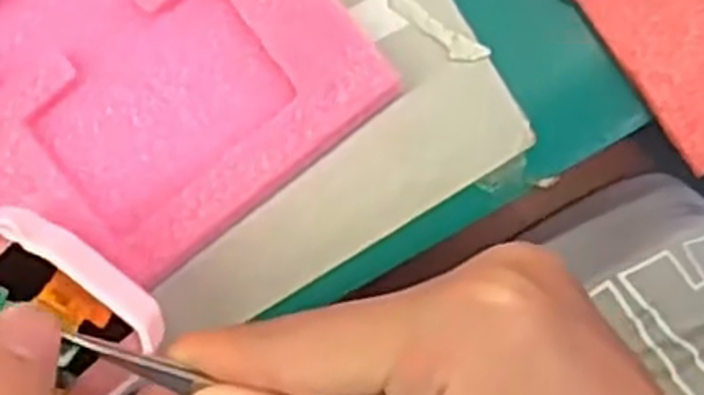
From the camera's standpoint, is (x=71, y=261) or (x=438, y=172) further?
(x=438, y=172)

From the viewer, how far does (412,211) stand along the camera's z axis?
28.1 centimetres

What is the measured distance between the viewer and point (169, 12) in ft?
0.943

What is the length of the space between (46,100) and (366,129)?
0.088m

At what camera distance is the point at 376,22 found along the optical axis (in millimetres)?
285

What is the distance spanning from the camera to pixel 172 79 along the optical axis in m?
0.290

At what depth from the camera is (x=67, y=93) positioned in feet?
0.970

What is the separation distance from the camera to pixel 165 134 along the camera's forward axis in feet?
0.955

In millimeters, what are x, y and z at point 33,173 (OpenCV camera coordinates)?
(-86, -6, 288)

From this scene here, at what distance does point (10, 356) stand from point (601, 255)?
0.250 m

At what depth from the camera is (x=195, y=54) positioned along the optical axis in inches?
11.34

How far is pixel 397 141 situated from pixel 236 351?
79 mm

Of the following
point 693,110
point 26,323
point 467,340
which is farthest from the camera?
point 693,110

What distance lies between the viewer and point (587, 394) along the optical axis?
20.9 cm

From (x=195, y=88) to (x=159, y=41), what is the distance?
1.6 cm

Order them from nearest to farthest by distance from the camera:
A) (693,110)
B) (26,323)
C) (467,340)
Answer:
(467,340) → (26,323) → (693,110)

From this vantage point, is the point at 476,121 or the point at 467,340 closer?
the point at 467,340

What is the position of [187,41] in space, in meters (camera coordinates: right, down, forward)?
(-0.045, -0.043, 0.288)

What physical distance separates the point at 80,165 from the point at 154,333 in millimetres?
73

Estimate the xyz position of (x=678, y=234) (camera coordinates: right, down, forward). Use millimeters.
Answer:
(138, 16, 421)

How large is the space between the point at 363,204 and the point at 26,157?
0.092 metres

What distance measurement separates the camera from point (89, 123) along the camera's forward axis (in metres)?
0.297

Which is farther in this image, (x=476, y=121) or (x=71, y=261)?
(x=476, y=121)
